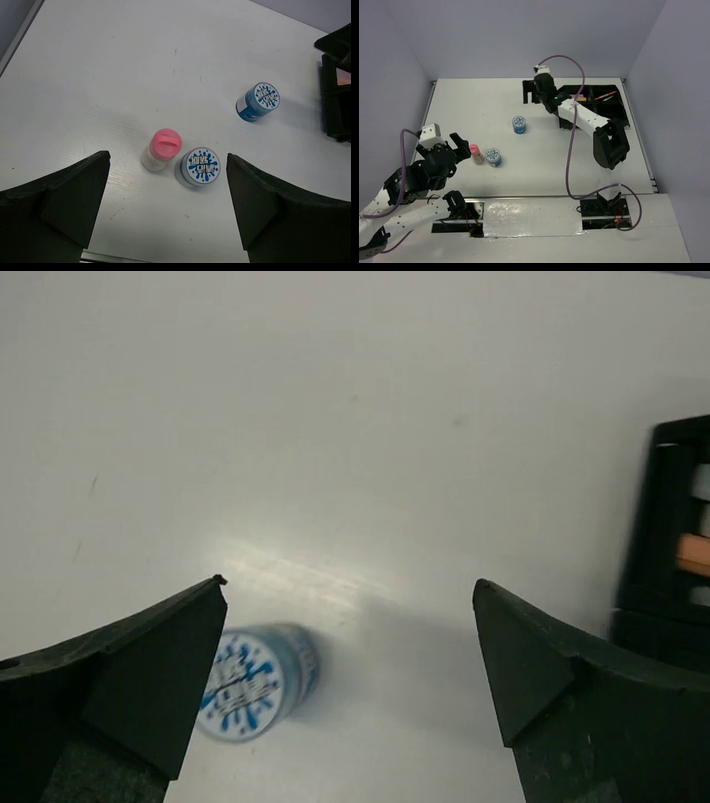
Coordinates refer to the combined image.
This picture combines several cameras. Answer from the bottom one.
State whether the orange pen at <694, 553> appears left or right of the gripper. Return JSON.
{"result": "right"}

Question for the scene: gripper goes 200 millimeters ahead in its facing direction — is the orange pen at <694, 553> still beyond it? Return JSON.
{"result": false}

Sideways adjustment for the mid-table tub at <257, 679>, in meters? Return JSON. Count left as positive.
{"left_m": 0.055}

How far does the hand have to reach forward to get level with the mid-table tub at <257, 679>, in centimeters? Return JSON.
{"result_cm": 1.3}

